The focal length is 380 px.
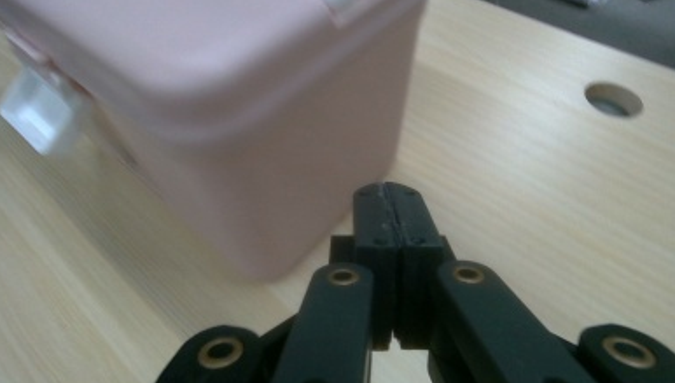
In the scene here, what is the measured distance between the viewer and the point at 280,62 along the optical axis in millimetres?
135

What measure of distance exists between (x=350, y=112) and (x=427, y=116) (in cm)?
15.5

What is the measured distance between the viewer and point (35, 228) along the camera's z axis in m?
0.27

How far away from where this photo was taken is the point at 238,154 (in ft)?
0.47

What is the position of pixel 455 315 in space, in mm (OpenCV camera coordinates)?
(19, 20, 61)

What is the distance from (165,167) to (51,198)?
0.581ft

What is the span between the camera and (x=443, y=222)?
262mm

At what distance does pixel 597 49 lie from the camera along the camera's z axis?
0.38 metres

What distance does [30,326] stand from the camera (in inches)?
8.97

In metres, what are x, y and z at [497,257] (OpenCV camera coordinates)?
(0.105, 0.043, 0.246)

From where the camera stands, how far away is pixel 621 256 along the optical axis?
24.4 centimetres

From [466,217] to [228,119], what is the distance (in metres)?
0.19

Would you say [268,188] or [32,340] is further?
[32,340]

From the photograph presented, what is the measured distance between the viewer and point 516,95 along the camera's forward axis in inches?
13.33

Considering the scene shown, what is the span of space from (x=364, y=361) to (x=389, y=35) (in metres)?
0.16

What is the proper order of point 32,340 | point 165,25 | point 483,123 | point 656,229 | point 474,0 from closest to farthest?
point 165,25, point 32,340, point 656,229, point 483,123, point 474,0

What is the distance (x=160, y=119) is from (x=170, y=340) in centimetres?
14.9

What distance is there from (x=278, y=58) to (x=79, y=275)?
20.7cm

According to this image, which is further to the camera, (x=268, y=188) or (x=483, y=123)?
(x=483, y=123)

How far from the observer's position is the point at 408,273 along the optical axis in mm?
74

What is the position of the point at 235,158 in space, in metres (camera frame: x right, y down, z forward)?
(-0.038, -0.012, 0.144)

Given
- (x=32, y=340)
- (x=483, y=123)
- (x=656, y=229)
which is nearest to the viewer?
(x=32, y=340)

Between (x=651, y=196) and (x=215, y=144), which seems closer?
(x=215, y=144)
